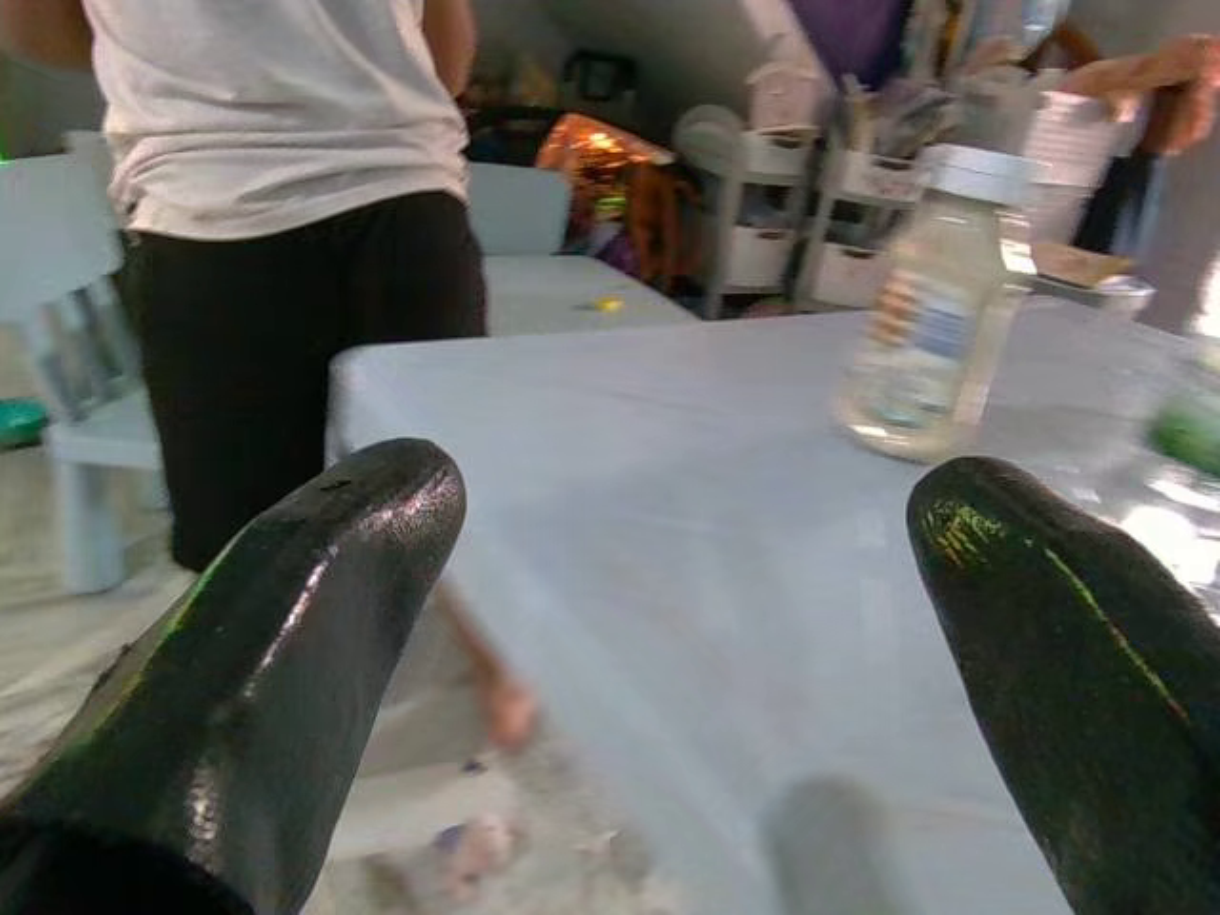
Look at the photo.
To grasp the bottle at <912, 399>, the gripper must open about 0.054 metres.
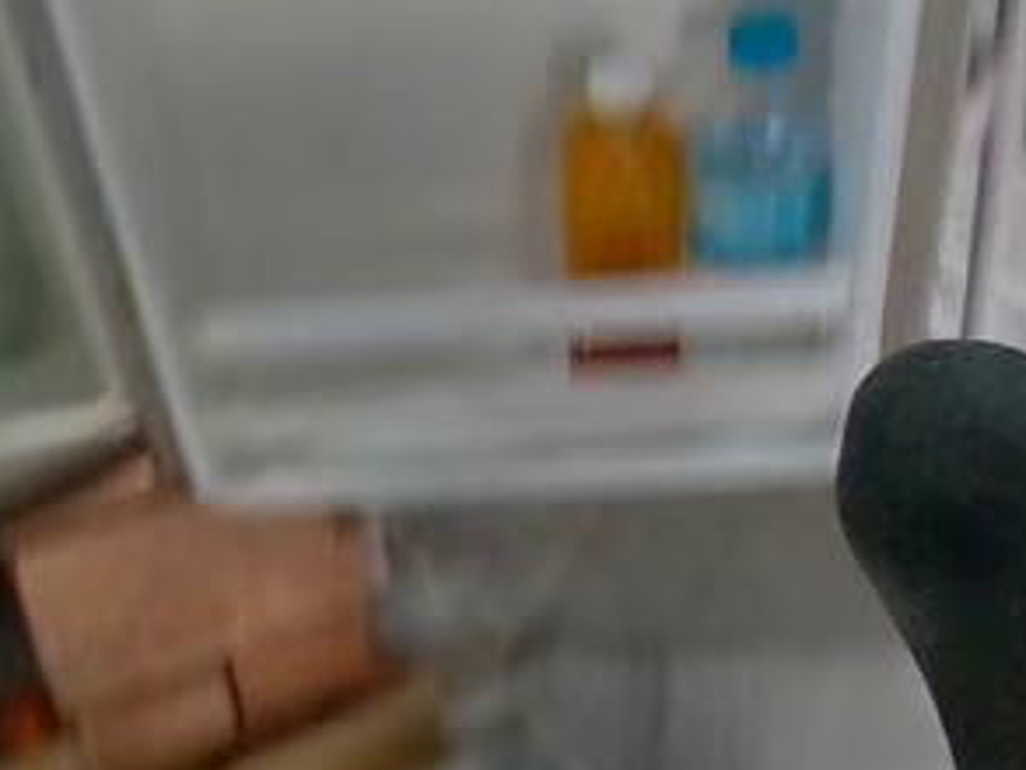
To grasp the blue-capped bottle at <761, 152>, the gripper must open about 0.056 metres.
